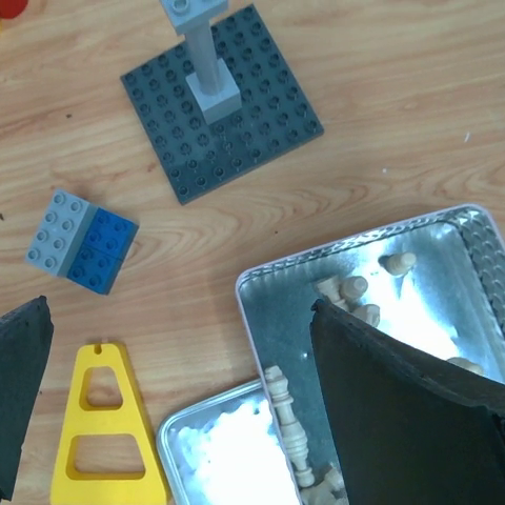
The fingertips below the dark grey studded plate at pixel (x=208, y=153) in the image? Yes.
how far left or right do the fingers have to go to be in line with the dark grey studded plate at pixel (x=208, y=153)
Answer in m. Just about 0.020 m right.
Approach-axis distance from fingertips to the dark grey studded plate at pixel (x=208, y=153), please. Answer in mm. I'd say 217 mm.
